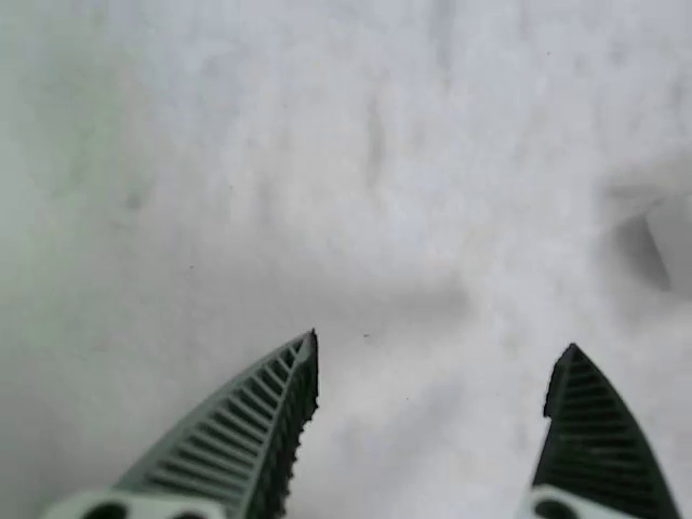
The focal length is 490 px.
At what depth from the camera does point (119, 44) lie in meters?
0.14

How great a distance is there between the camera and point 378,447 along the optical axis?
0.14 meters

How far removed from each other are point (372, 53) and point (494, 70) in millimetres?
33

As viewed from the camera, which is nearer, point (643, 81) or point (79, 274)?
point (643, 81)

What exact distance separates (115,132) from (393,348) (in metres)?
0.10

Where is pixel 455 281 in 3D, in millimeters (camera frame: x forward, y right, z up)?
(138, 34, -8)

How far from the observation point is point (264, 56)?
141mm

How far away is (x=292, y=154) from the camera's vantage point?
142 mm

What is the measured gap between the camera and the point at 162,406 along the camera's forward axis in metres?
0.15

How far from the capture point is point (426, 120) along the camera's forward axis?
0.443ft

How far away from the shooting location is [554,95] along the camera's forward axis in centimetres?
12.9

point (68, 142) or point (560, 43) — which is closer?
point (560, 43)

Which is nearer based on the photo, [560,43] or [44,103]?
[560,43]

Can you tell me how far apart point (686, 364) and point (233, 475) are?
0.404 ft

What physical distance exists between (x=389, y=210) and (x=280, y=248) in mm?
33

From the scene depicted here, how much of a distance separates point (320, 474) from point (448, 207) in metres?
0.09

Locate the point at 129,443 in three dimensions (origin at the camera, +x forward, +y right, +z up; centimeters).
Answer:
(15.4, -6.4, -5.9)

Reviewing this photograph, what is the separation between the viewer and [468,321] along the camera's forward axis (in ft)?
0.45

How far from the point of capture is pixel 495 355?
0.14 meters

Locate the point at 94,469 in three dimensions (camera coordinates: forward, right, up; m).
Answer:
(0.156, -0.076, -0.068)

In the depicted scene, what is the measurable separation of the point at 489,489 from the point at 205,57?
0.15m
